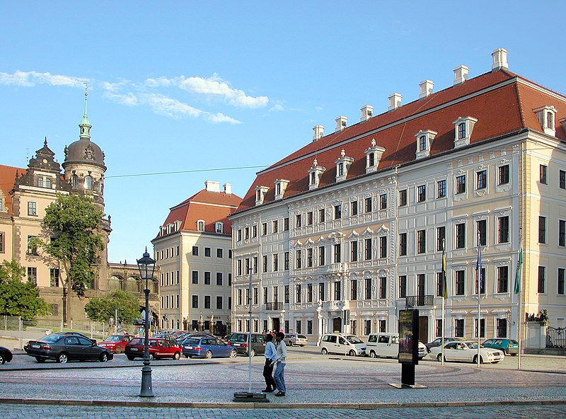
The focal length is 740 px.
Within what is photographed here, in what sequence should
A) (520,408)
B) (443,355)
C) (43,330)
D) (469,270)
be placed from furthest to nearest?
(43,330) → (469,270) → (443,355) → (520,408)

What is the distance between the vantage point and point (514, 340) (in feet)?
158

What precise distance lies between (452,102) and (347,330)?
2198 centimetres

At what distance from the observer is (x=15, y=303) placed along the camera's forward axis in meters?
72.4

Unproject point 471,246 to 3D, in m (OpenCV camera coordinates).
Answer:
(13.80, 2.72, 54.31)

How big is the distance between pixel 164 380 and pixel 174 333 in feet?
147

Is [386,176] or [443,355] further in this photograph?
[386,176]

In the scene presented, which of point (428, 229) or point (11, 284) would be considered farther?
point (11, 284)

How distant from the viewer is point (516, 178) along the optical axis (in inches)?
2004

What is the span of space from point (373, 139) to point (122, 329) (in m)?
30.6

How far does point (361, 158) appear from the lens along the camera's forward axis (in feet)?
219

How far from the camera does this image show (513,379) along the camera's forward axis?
28938 millimetres

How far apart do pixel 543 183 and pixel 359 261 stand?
19.2 metres

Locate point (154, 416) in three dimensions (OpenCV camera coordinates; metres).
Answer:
(-2.73, 4.40, 15.76)

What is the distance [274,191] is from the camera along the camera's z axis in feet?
261

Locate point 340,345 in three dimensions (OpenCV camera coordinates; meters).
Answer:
(3.98, 9.40, 51.19)

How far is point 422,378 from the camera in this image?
29.0 m

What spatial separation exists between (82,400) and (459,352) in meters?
29.3

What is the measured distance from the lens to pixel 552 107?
52.1 meters

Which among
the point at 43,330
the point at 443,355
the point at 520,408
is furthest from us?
the point at 43,330

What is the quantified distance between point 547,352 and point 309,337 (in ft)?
93.3

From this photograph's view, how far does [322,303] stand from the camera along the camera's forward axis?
2761 inches

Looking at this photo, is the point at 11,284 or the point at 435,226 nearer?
the point at 435,226
